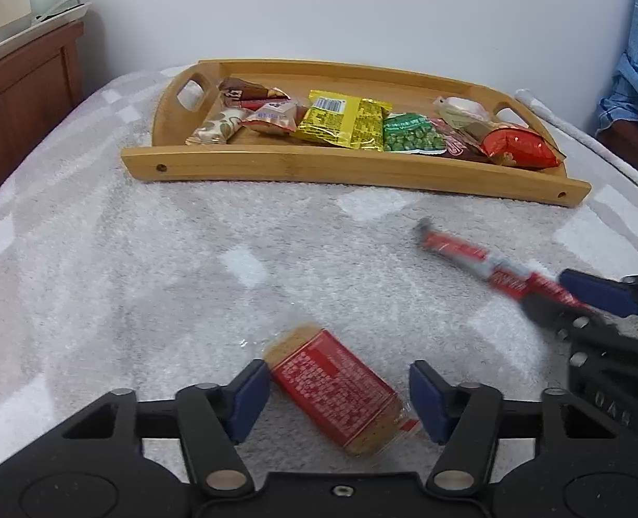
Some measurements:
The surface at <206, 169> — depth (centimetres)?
Approximately 26.2 centimetres.
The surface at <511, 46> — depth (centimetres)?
Approximately 55.2 centimetres.
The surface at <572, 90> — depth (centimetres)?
Approximately 59.7 centimetres.
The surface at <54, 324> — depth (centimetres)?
Approximately 18.4 centimetres.
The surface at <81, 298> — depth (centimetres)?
Approximately 19.7 centimetres.
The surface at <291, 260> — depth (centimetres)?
Approximately 22.4 centimetres.
